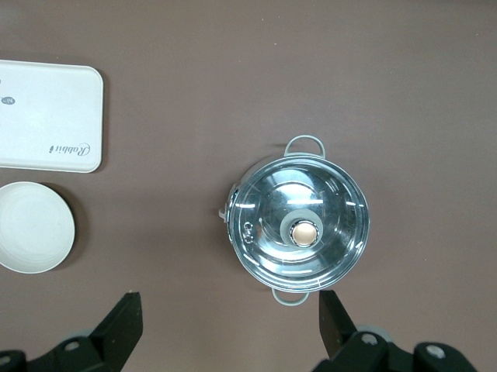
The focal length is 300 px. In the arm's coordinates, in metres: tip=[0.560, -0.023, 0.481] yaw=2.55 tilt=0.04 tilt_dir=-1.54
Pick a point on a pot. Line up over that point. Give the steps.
Pot: pixel (296, 216)
Spot straight below the gripper: (247, 202)
Error right in the picture ~ 0.080 m
Error up in the picture ~ -0.015 m
Picture right, in the arm's axes = (cos(yaw), sin(yaw)) = (cos(2.55), sin(2.55)) = (-0.830, 0.558)
Picture up, in the arm's axes = (-sin(yaw), cos(yaw)) = (-0.558, -0.830)
Move = error right * picture right + error up * picture up = 0.080 * (-0.830, 0.558) + (-0.015) * (-0.558, -0.830) = (-0.058, 0.057) m
Goal = tip + move = (0.560, -0.023) + (-0.058, 0.057) = (0.502, 0.034) m
Length of the move = sqrt((-0.058)**2 + 0.057**2) = 0.081 m
Lined up before the move (within 0.02 m)? 0.081 >= 0.02, so no
